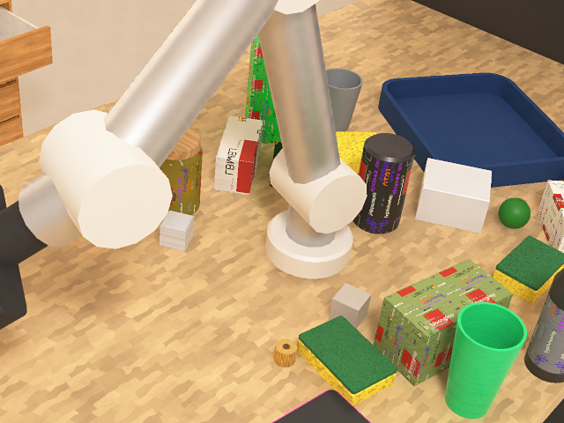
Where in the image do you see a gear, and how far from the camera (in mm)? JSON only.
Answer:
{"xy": [285, 352], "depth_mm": 971}

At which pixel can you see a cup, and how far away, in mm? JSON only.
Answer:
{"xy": [481, 362], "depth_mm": 889}

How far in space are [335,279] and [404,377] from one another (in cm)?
17.1

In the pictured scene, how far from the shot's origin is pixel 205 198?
3.986 feet

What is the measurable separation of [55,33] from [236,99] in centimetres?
218.7

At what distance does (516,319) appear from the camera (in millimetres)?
915

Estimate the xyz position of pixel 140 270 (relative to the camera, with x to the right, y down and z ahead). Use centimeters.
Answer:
(-17.2, 7.2, 108.5)

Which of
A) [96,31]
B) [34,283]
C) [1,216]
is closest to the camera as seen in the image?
[1,216]

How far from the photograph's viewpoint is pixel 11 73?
220.3 centimetres

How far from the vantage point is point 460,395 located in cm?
93.3

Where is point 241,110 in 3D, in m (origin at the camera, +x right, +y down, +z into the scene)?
(-0.065, -0.159, 1.409)

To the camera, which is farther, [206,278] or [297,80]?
[206,278]

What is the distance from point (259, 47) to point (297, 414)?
0.545 meters

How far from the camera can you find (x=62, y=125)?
753 millimetres

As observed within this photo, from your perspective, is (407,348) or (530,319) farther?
(530,319)

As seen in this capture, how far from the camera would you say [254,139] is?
4.074ft

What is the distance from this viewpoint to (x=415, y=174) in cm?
131.4

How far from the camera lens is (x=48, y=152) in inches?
29.52

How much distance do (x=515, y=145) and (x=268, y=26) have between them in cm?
64.4
